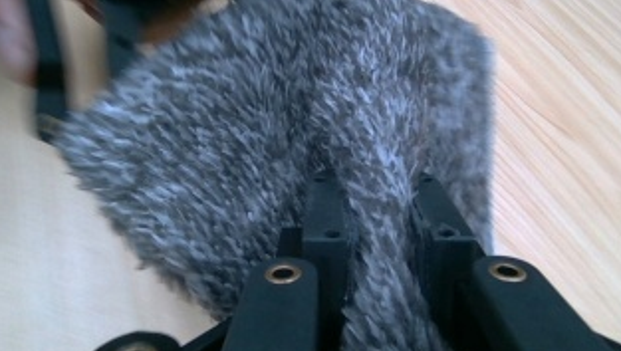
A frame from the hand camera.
Input: Of the grey furry cloth at (312, 121) and the spot at pixel (2, 258), which is a longer way from the camera?
Output: The spot at pixel (2, 258)
Input: What depth would a depth sensor at the camera report for the spot at pixel (256, 108)?
Output: 114 mm
Input: Depth check: which is nearer the camera, the spot at pixel (516, 179) or the spot at pixel (560, 84)?
Output: The spot at pixel (516, 179)
Input: Where along the depth axis is the spot at pixel (502, 290), counting from the camera?
Output: 63 mm
Input: i need the depth for the spot at pixel (241, 104)
Output: 115 mm
Input: Where along the depth axis is the spot at pixel (554, 246), counting from the camera?
Output: 224 mm
